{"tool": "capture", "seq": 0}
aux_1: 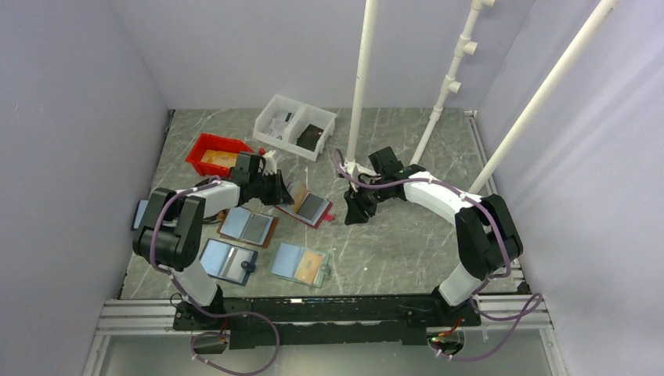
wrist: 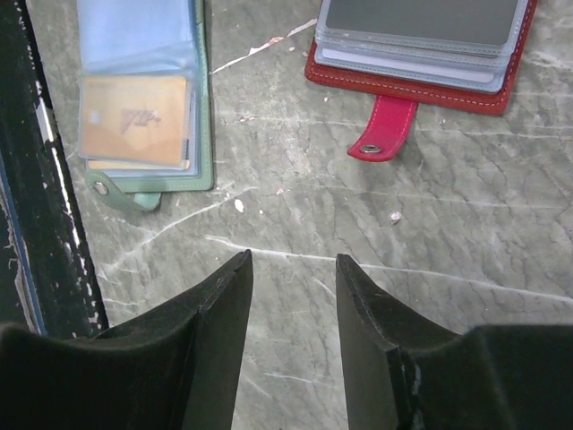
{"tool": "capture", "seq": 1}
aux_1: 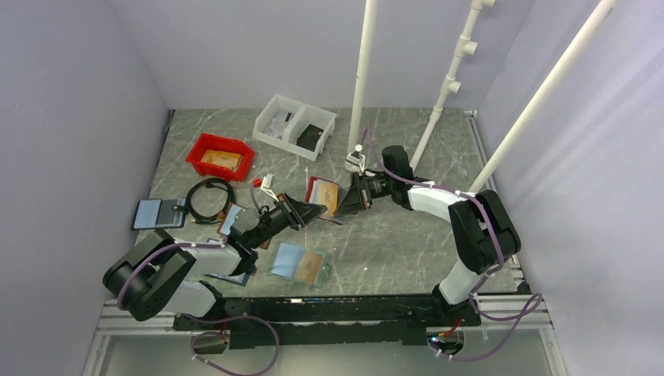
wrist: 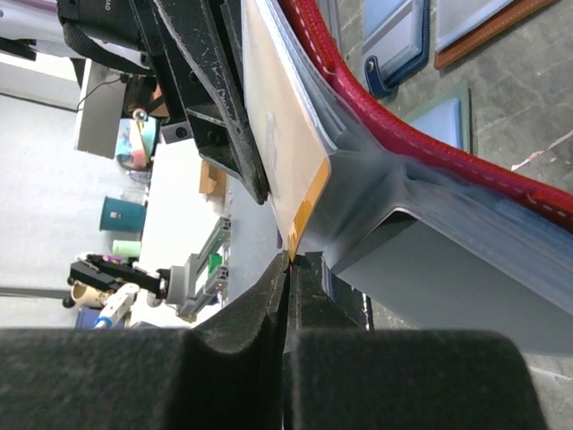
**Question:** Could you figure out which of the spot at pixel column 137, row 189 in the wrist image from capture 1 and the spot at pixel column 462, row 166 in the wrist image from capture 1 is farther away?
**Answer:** spot at pixel column 137, row 189 in the wrist image from capture 1

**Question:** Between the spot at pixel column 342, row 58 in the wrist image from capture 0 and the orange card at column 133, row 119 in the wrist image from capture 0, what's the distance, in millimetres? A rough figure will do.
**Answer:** 143

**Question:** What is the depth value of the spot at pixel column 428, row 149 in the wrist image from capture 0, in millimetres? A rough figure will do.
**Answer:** 195

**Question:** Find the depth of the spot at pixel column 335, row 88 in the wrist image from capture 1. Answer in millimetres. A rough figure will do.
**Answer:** 86

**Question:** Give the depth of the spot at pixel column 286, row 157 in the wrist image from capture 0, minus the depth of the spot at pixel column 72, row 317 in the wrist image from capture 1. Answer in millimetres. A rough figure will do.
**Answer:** -2393

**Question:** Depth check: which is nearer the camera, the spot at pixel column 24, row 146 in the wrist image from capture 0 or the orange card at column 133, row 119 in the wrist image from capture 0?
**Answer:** orange card at column 133, row 119 in the wrist image from capture 0

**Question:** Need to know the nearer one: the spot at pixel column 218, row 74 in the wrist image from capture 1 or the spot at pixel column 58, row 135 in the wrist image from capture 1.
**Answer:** spot at pixel column 218, row 74 in the wrist image from capture 1

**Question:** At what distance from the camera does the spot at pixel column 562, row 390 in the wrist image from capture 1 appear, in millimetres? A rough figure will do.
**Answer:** 191

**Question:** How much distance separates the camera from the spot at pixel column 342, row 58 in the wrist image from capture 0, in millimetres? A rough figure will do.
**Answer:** 197

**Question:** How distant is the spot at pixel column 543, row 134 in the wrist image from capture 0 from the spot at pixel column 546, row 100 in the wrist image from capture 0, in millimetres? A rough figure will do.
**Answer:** 16

